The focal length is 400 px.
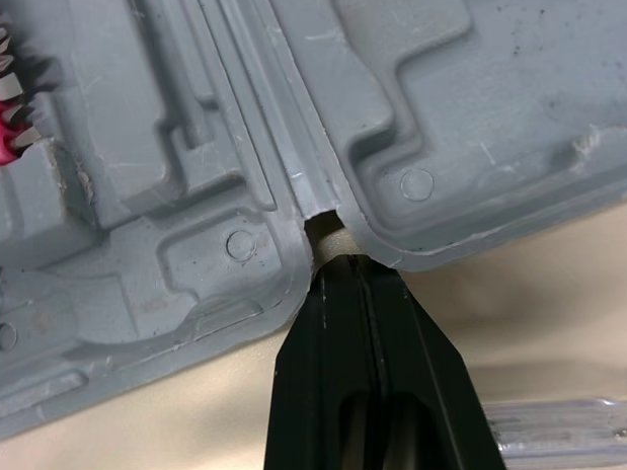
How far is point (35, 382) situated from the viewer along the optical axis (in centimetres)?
9.9

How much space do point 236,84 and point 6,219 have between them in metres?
0.06

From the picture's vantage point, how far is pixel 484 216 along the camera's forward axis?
8.5 centimetres

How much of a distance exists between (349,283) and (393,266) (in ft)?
0.04

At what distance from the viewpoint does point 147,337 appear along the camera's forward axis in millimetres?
99

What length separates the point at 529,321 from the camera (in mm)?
96

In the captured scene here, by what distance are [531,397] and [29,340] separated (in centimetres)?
13.2

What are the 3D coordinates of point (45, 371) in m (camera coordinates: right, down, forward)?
(-0.069, 0.035, 0.100)

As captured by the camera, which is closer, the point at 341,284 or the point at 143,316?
the point at 341,284

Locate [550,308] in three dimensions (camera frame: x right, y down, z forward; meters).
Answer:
(0.058, 0.018, 0.095)

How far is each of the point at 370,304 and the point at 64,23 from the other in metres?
0.12

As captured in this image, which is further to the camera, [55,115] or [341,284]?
[55,115]

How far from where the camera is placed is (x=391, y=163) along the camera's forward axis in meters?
0.09

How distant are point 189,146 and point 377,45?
0.171 ft

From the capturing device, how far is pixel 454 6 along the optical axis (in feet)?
0.31

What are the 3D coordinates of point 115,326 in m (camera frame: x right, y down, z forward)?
(-0.051, 0.024, 0.101)

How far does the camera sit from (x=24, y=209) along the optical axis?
0.309 feet

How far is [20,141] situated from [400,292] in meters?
0.10

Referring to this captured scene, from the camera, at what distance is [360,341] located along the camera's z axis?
6.4 centimetres

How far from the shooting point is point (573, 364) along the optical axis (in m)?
0.10
